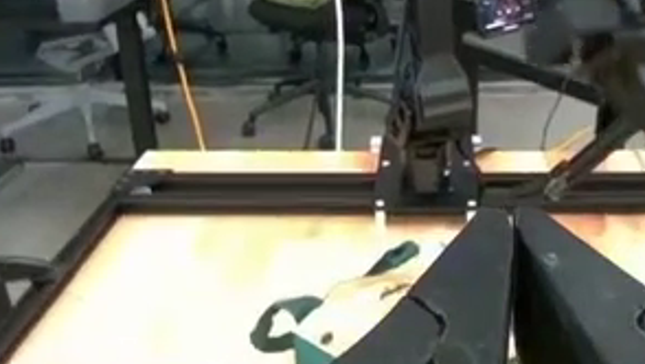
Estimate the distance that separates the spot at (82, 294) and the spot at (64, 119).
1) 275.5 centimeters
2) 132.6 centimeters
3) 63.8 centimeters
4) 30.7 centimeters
1)
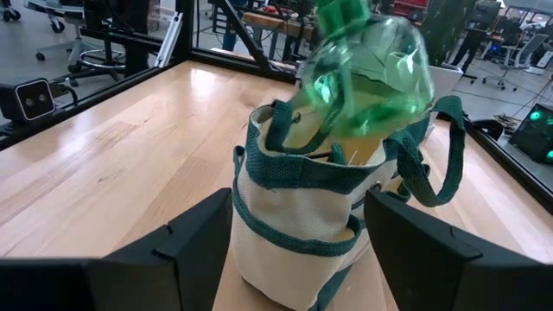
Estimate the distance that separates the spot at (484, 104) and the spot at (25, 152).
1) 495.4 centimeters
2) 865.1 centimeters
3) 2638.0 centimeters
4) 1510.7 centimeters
1)
